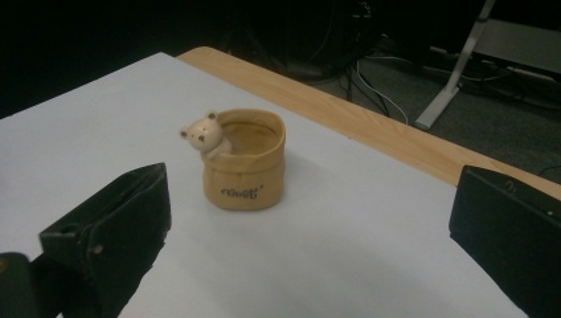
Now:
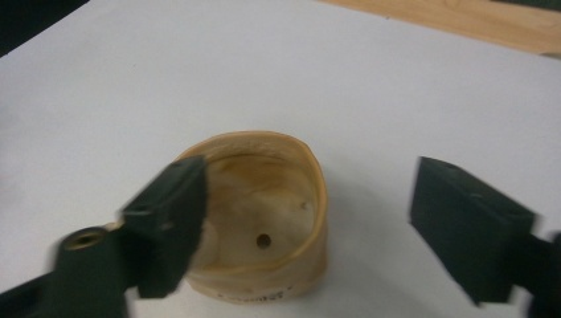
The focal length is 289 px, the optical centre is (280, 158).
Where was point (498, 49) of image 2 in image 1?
[429, 179]
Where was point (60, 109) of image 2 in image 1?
[52, 177]
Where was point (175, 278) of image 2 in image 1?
on the gripper
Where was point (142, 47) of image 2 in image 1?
[140, 129]
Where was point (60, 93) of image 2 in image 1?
[55, 162]
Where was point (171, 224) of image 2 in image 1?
on the gripper
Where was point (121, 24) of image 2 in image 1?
[124, 104]
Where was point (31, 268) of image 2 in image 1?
out of view
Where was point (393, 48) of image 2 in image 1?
[351, 165]
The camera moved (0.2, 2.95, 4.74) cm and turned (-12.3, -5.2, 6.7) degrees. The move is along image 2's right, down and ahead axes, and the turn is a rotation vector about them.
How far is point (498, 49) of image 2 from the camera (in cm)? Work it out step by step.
Match in image 1: (429, 179)
Lens distortion: small
Corrected for the turn = (429, 179) rotated by (12.3, 5.2, -6.7) degrees = (464, 96)
Parallax in y = 96 - 49 = 47 px
Pixels from centre = 96 - 158 = -62 px
Depth = (focal length * move down - pixels from centre * move ahead) / parallax = (289 * 2.95 - (-62) * 4.74) / 47 = (852.55 - (-293.88)) / 47 = 1146.43 / 47 = 24.4 cm
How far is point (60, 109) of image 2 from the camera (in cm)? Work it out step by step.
Match in image 1: (52, 177)
Lens distortion: small
Corrected for the turn = (52, 177) rotated by (12.3, 5.2, -6.7) degrees = (92, 139)
Parallax in x = 92 - 60 = 32 px
Pixels from centre = 92 - 280 = -188 px
Depth = (focal length * move right - pixels from centre * move ahead) / parallax = (289 * 0.2 - (-188) * 4.74) / 32 = (57.8 - (-891.12)) / 32 = 948.92 / 32 = 29.7 cm
